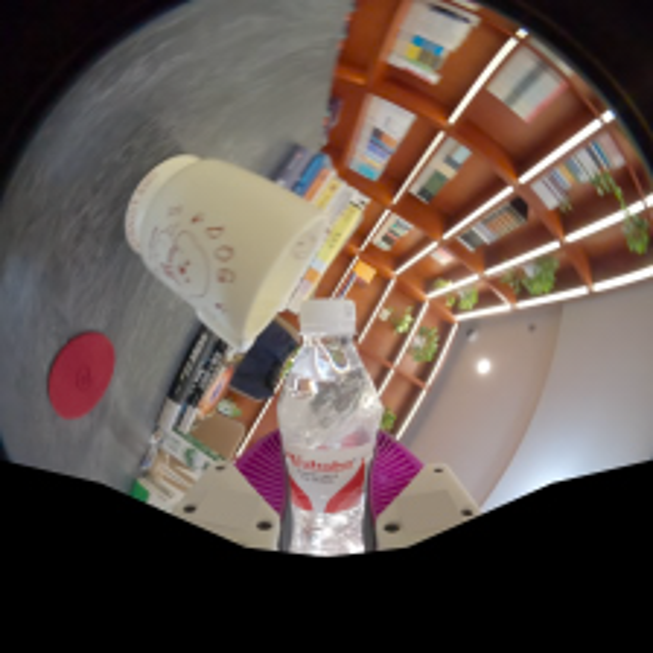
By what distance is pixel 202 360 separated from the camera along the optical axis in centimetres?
34.4

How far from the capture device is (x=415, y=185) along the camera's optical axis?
1.397 meters

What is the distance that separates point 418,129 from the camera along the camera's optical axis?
1053mm

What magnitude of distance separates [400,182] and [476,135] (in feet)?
2.583

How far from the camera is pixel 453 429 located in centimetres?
192.0

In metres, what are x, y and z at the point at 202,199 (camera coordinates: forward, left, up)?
(0.099, 0.059, 0.060)

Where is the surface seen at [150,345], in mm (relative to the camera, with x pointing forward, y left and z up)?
(223, 189, -21)

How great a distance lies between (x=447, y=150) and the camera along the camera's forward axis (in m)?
1.007

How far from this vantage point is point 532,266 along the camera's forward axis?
1.201 metres

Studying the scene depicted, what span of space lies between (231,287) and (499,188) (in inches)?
66.09

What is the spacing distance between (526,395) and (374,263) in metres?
1.849

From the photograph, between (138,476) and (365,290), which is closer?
(138,476)

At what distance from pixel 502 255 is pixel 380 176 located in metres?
1.041

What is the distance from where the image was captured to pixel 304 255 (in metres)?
0.178

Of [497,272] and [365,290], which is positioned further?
[365,290]

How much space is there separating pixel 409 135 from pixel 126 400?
1675 millimetres

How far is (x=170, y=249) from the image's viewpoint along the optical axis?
0.103m

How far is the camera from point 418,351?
7.852 ft

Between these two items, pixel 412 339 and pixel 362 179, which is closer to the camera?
pixel 362 179

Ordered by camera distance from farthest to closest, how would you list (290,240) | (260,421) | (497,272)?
(260,421) > (497,272) > (290,240)

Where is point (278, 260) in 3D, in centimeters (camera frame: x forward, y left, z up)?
(10.2, 2.0, 2.7)

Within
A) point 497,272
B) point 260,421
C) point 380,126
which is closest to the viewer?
point 380,126

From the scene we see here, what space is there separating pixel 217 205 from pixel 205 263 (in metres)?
0.028
